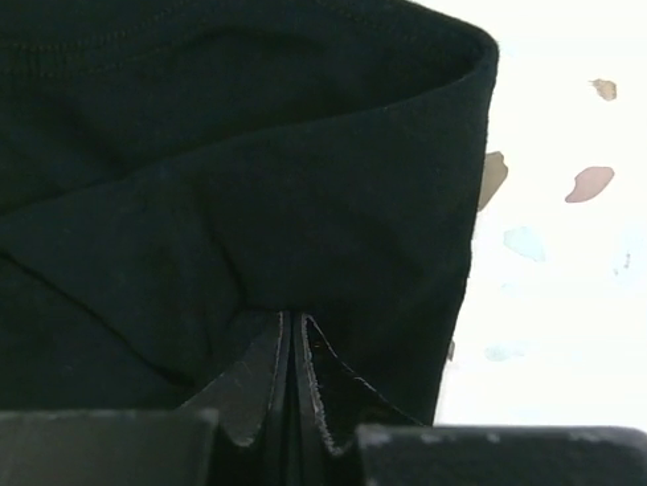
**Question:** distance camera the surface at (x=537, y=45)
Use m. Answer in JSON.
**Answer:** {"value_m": 0.143}

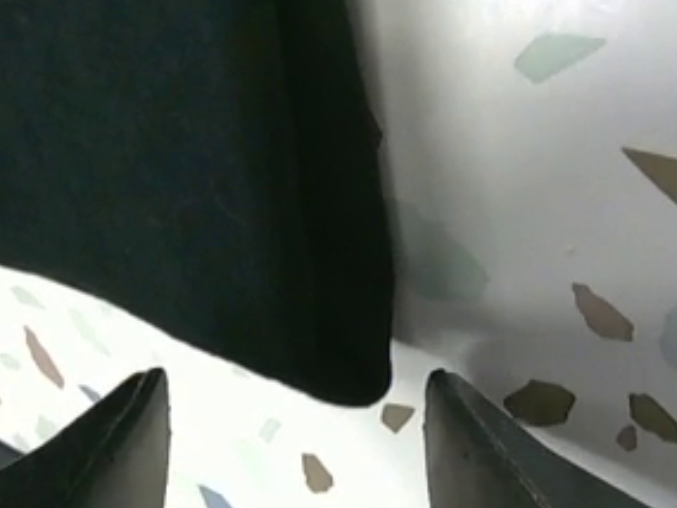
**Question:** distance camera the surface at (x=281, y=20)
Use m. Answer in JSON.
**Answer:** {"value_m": 0.131}

